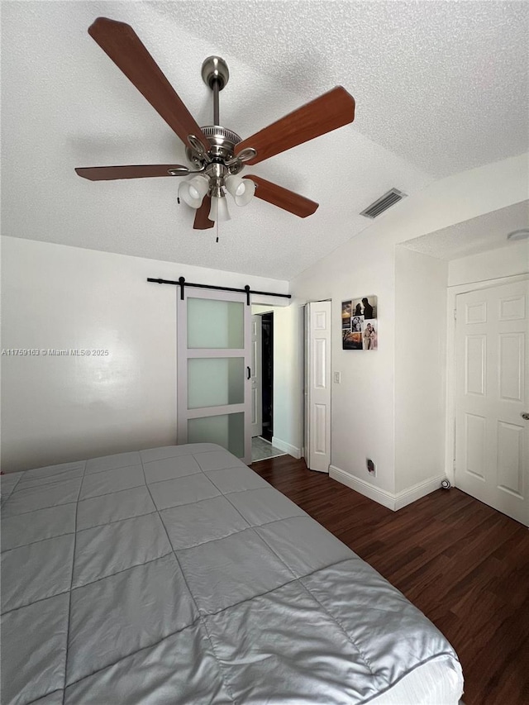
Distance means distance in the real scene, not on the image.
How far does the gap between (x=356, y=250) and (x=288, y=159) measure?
1.32 m

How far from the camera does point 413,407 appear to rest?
2.74 metres

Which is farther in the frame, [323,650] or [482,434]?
[482,434]

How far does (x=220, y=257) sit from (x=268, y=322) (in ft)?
6.03

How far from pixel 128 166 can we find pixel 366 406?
8.80 ft

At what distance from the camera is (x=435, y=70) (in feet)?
4.55

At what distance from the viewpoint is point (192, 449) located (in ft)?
7.02

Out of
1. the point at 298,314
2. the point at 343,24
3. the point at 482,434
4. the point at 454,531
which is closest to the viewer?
the point at 343,24

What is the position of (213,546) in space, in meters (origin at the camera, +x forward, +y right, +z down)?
(1.08, -0.20, 0.75)

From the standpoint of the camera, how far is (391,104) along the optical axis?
1604 millimetres

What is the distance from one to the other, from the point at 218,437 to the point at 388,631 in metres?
2.82

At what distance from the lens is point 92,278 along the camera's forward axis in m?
2.66

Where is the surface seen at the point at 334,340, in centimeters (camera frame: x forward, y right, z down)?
(324, 81, -13)

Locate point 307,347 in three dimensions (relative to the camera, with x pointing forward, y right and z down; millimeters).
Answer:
(3447, 534, -61)

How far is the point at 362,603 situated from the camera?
0.85 meters

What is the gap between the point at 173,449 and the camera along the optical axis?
7.07 ft

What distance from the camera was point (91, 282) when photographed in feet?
8.70

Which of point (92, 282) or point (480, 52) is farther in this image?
point (92, 282)

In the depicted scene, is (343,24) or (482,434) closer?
(343,24)

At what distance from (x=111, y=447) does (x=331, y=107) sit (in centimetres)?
305

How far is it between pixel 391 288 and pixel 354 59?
167 cm

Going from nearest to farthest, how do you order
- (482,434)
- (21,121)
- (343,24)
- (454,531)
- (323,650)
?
(323,650), (343,24), (21,121), (454,531), (482,434)

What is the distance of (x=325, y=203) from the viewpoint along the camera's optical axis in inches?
95.9
